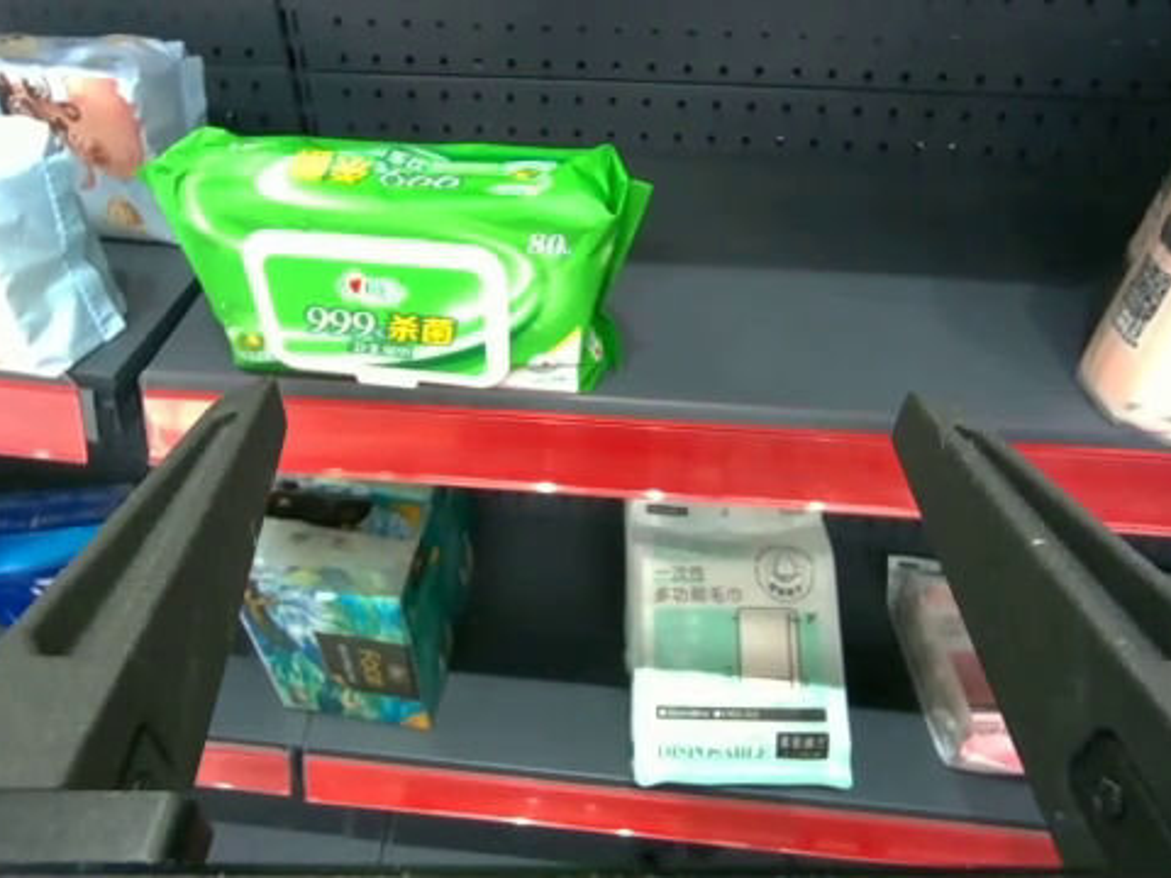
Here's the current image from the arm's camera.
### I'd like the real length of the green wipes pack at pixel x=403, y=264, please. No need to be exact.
About 0.18m.

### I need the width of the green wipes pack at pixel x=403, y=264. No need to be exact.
About 0.10m.

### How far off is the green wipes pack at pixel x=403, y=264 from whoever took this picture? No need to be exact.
About 0.33m.

